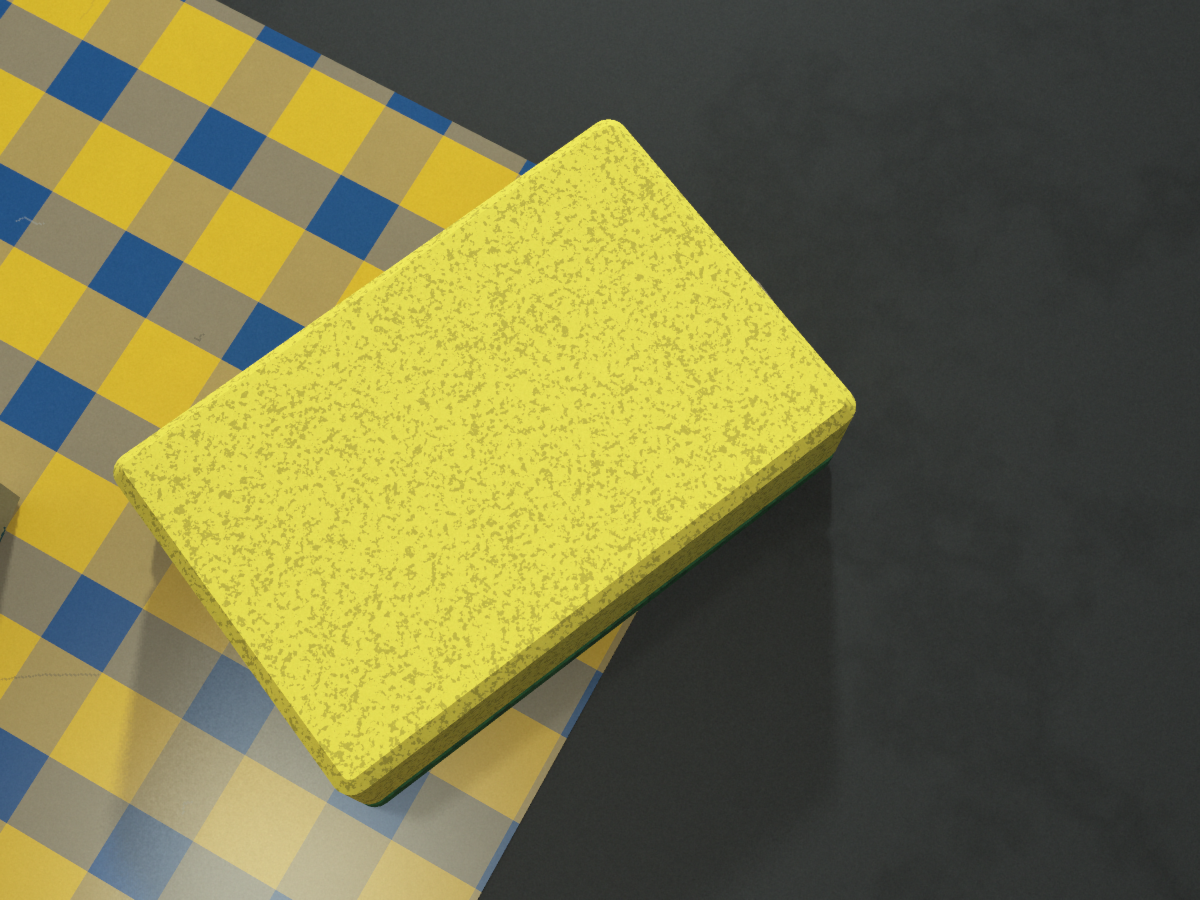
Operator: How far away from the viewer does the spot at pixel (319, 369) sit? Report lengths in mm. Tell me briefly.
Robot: 256 millimetres from the camera.
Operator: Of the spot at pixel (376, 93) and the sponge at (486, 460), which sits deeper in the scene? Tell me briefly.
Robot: The spot at pixel (376, 93) is further away.
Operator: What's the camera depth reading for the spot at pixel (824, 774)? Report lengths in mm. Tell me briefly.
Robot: It's 270 millimetres away.
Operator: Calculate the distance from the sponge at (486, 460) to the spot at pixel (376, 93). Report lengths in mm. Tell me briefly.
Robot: Around 85 millimetres.
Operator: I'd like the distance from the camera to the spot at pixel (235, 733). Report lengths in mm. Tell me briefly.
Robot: I'd say 271 millimetres.
